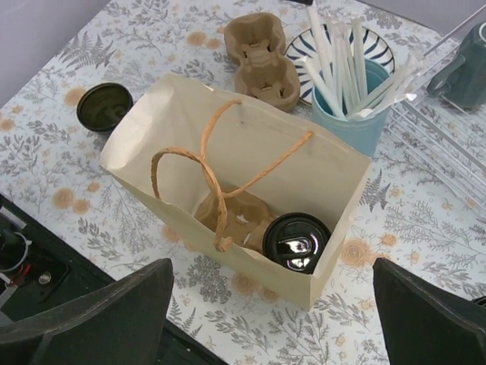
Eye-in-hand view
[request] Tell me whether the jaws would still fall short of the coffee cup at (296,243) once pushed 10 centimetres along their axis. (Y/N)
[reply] Y.
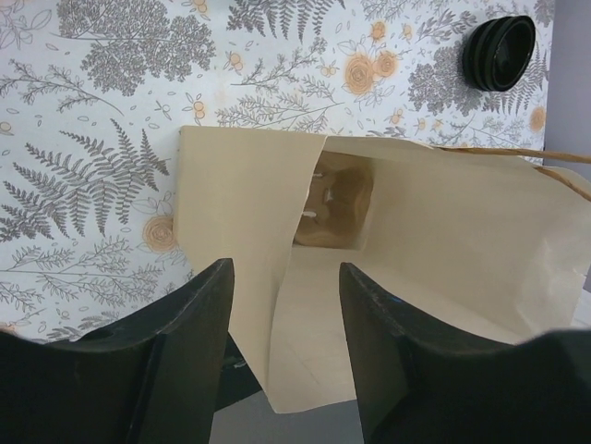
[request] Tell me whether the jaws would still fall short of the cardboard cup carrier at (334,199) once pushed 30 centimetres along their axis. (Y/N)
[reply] N.
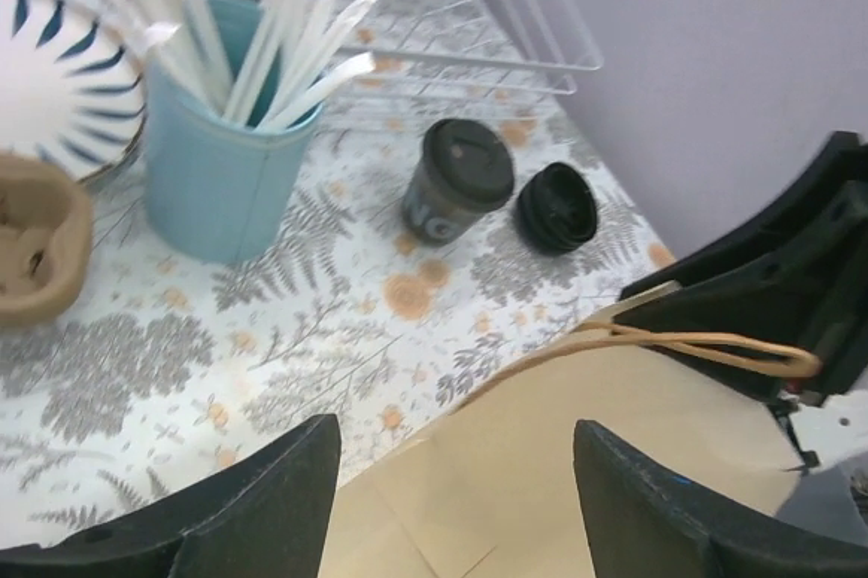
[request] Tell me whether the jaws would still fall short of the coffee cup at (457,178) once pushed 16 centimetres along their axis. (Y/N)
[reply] Y.
